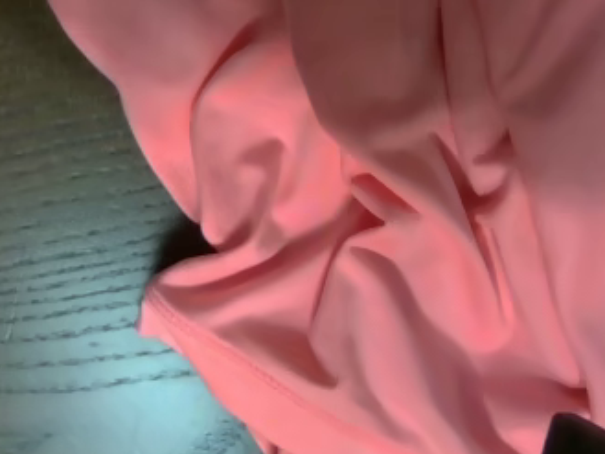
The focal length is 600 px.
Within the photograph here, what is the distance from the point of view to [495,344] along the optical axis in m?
0.18

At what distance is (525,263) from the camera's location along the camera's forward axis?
16.4cm

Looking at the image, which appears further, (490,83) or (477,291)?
(477,291)

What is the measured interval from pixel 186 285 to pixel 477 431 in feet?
0.31

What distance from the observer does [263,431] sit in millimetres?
167

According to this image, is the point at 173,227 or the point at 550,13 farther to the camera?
the point at 173,227

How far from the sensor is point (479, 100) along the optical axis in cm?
14.9

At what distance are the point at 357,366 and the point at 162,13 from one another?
0.10m

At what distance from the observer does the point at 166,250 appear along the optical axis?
179 mm

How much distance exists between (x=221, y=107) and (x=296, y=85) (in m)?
0.02

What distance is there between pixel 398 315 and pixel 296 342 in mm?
28

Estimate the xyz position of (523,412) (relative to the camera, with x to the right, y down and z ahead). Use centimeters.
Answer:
(6.5, 5.5, 18.2)

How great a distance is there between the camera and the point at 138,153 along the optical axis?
16.9 cm

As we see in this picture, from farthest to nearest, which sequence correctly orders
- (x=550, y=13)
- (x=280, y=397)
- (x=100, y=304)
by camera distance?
(x=100, y=304) → (x=280, y=397) → (x=550, y=13)

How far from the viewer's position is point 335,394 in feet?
0.52

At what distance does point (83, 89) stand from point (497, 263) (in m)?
0.12

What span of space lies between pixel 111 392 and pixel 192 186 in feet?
0.26

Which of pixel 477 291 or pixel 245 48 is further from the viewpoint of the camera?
pixel 477 291

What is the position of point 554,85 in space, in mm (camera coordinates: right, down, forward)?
(57, -32, 143)

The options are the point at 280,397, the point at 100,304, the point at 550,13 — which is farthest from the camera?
the point at 100,304

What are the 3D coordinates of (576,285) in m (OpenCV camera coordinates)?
(0.071, 0.016, 0.163)

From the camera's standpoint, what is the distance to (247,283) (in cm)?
15.8

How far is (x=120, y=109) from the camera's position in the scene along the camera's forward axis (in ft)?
0.54
